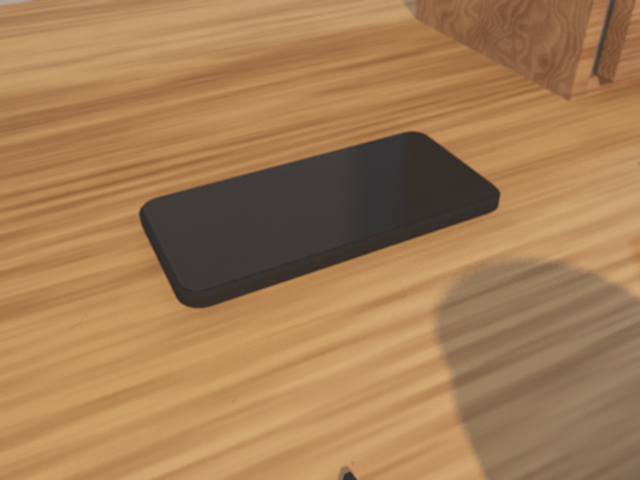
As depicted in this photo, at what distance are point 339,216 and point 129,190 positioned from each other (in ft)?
0.329

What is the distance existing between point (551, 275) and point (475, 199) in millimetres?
46

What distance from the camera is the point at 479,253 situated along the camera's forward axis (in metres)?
0.253

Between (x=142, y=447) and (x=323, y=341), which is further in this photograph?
(x=323, y=341)

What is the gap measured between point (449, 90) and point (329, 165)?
119 millimetres

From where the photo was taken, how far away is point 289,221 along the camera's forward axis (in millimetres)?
258

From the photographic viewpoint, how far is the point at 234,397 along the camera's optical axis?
0.199 meters

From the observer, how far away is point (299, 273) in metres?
0.240

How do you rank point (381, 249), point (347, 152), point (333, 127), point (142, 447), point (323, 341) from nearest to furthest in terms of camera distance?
point (142, 447), point (323, 341), point (381, 249), point (347, 152), point (333, 127)

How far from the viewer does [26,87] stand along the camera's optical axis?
1.256 ft

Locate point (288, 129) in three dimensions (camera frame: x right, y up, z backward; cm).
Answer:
(-1.6, 5.8, -33.7)

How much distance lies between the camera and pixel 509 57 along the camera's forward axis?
15.44 inches

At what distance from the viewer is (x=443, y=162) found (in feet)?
0.960

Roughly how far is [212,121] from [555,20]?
0.194m

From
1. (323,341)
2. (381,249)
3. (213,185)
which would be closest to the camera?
(323,341)

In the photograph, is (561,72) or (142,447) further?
(561,72)

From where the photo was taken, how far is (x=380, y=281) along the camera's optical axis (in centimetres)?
24.1

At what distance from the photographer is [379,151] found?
301mm

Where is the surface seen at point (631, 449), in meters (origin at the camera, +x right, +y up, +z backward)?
(0.088, -0.059, -0.183)

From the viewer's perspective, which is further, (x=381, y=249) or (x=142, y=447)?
(x=381, y=249)

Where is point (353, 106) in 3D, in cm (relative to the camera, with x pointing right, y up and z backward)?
(1.9, 7.4, -35.7)

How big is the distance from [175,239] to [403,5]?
0.326 meters

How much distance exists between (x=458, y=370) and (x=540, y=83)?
23.0cm
